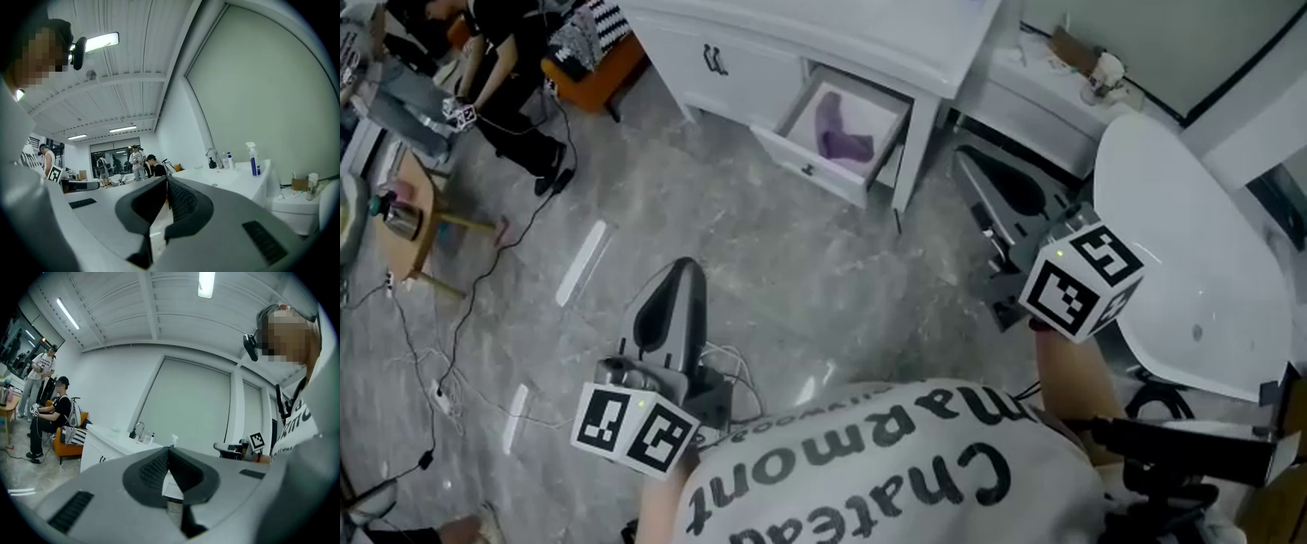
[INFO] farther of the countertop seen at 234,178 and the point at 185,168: point at 185,168
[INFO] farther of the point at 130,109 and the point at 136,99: point at 130,109
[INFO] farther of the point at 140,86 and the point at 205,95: point at 140,86
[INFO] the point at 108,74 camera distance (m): 1.20
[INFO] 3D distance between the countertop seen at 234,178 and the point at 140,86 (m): 2.49
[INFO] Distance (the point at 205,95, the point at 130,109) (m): 2.50
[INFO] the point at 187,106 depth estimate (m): 1.37
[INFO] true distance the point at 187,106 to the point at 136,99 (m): 1.75
